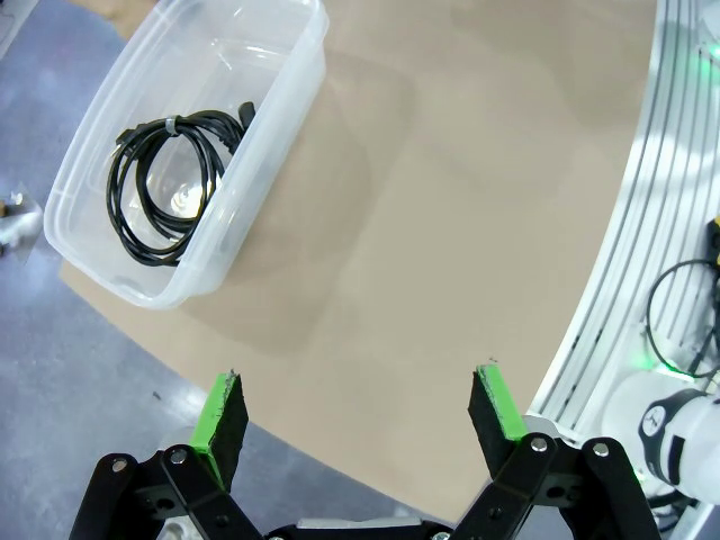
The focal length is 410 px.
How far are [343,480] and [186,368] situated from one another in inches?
41.78

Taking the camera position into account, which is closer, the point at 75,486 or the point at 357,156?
the point at 357,156

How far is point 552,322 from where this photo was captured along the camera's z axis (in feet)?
1.24

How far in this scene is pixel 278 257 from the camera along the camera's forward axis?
418mm

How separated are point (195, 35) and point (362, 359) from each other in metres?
0.43

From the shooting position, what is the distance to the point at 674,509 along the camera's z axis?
415 mm

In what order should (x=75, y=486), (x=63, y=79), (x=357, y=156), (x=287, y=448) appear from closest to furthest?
1. (x=357, y=156)
2. (x=287, y=448)
3. (x=75, y=486)
4. (x=63, y=79)

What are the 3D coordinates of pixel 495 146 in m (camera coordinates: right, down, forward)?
(0.143, -0.138, 0.399)

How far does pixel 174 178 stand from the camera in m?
0.44

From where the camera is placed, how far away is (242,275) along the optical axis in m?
0.42

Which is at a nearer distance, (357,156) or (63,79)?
(357,156)

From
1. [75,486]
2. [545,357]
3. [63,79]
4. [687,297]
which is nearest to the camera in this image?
[545,357]

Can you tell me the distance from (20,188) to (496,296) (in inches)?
92.66

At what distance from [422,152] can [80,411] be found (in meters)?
1.83

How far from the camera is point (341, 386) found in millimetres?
398

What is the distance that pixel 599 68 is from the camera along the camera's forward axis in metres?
0.39

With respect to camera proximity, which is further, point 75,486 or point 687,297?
point 75,486

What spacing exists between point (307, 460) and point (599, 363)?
42.66 inches

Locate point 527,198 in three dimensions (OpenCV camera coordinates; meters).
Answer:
(0.172, -0.081, 0.391)

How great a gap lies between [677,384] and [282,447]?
1.23m

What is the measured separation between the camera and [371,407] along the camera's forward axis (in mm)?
393

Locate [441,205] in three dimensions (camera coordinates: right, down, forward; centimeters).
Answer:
(8.2, -7.3, 40.1)

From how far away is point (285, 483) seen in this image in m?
1.31
